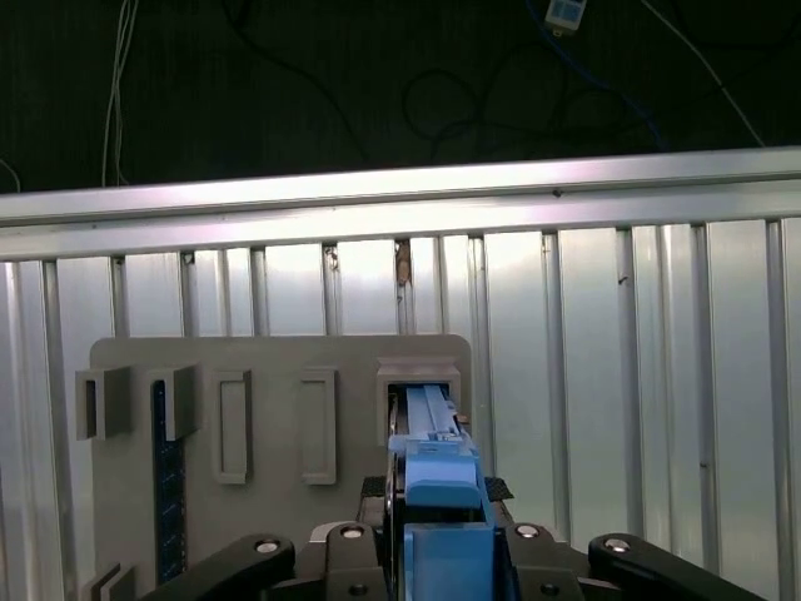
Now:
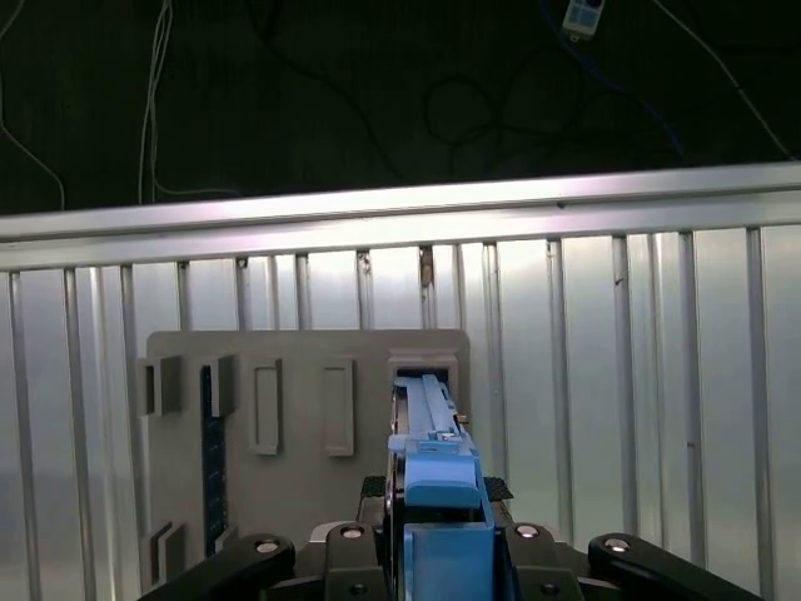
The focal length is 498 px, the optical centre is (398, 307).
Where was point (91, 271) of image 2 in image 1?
[7, 267]
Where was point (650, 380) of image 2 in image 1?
[658, 392]
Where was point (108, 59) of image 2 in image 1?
[68, 45]
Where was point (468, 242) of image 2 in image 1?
[452, 234]
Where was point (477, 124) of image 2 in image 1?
[458, 119]
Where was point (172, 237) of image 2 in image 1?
[105, 227]
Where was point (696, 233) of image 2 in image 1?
[710, 225]
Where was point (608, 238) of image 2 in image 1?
[611, 231]
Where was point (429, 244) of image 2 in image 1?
[407, 237]
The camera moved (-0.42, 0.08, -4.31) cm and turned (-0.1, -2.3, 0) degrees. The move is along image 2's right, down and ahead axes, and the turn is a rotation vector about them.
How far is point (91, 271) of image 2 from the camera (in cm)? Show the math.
Match in image 1: (7, 267)
Lens distortion: small
With the camera's turn undone = (7, 267) rotated by (0.1, 2.3, 0) degrees = (38, 267)
Disparity in x = 38 - 91 = -53 px
Pixels from centre = 38 - 398 = -360 px
Depth = (focal length · move right - pixels from centre · move ahead) / disparity = (498 · (-0.42) - (-360) · (-4.31)) / (-53) = (-209.16 - 1551.6) / (-53) = -1760.76 / (-53) = 33.2 cm
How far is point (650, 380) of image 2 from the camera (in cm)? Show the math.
Match in image 1: (658, 392)
Lens distortion: small
With the camera's turn undone = (658, 392) rotated by (0.1, 2.3, 0) degrees = (684, 393)
Disparity in x = 684 - 650 = 34 px
Pixels from centre = 684 - 398 = 286 px
Depth = (focal length · move right - pixels from centre · move ahead) / disparity = (498 · (-0.42) - 286 · (-4.31)) / 34 = (-209.16 - (-1232.66)) / 34 = 1023.5 / 34 = 30.1 cm
